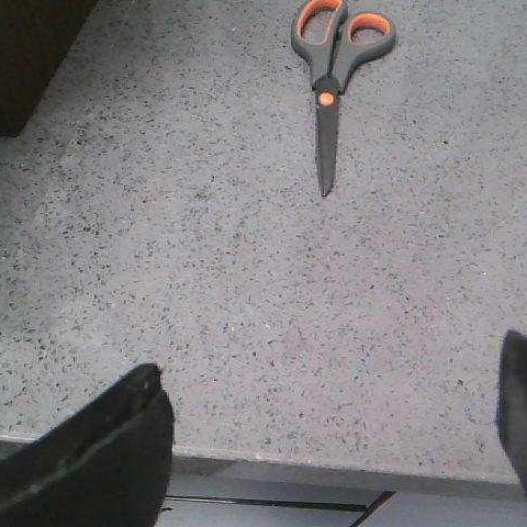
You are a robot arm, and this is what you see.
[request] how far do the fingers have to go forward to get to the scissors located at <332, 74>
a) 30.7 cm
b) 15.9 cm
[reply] a
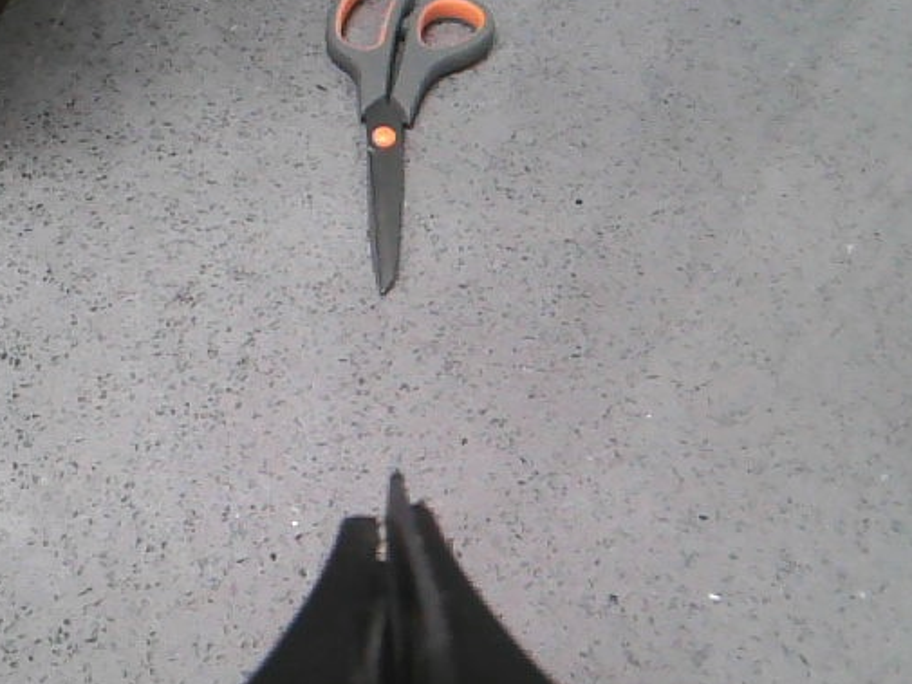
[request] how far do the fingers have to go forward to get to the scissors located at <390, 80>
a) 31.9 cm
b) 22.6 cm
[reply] a
